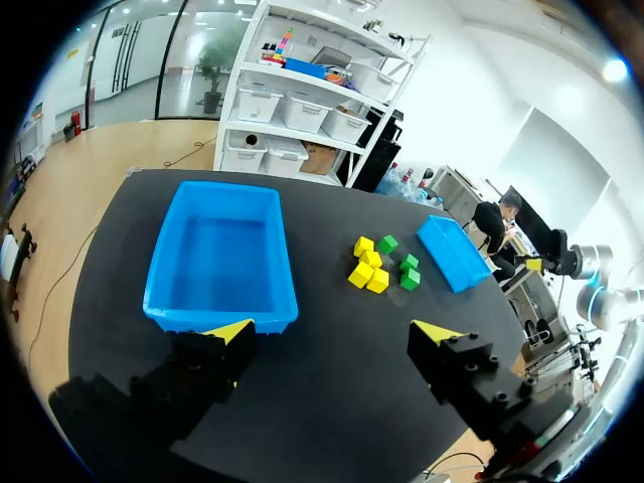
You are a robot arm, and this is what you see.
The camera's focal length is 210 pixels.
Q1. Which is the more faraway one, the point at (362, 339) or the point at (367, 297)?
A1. the point at (367, 297)

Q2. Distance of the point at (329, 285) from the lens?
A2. roughly 13.7 inches

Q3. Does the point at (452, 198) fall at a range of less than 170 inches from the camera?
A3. yes

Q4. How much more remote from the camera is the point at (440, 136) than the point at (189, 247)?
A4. roughly 71.2 inches

